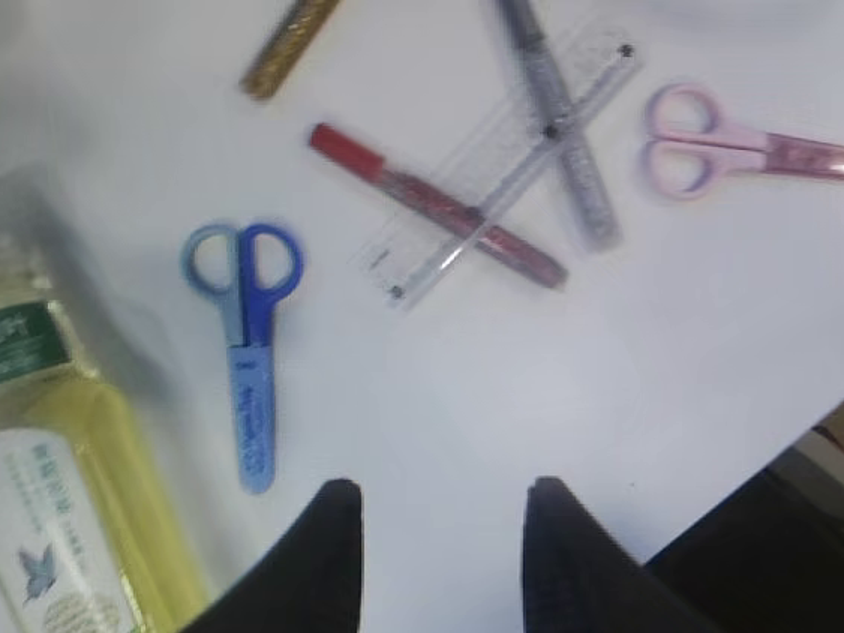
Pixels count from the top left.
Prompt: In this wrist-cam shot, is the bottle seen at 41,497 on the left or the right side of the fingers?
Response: left

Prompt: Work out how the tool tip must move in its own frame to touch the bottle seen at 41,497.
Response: 14.8 cm left; 8.2 cm down; 13.4 cm forward

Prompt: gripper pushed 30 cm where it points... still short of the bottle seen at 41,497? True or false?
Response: False

